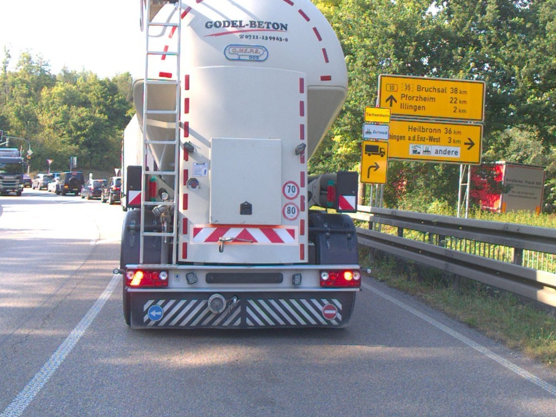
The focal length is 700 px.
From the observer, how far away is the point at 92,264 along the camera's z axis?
43.7 feet

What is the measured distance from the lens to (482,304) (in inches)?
346

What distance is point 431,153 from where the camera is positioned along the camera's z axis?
1790cm

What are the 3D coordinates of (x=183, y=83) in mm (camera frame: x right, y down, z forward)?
(-989, -1255, 7290)

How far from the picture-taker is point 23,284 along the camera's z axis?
1061 centimetres

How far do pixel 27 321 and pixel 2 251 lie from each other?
8.74 meters

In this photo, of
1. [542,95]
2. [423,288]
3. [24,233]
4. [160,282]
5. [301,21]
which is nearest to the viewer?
[160,282]

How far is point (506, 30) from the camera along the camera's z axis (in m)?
24.8

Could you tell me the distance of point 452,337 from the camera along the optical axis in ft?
24.8

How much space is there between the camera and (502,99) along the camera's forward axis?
23.9 metres

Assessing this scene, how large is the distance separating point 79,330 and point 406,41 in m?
18.9

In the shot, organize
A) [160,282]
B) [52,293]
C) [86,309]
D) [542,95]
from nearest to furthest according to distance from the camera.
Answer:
1. [160,282]
2. [86,309]
3. [52,293]
4. [542,95]

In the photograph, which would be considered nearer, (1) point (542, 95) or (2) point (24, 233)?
(2) point (24, 233)

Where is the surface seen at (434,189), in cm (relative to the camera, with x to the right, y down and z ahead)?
(527, -60, 2374)

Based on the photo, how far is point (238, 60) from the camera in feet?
23.9

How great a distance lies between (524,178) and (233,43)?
124 feet

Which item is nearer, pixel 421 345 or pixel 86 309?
pixel 421 345

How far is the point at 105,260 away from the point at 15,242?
18.0 ft

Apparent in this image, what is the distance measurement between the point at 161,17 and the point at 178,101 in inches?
40.0

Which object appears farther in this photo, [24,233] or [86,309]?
[24,233]

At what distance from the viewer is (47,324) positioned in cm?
755

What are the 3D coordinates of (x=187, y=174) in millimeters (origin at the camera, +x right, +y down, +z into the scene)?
(-938, -339, 7187)

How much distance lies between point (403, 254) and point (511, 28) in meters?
16.0
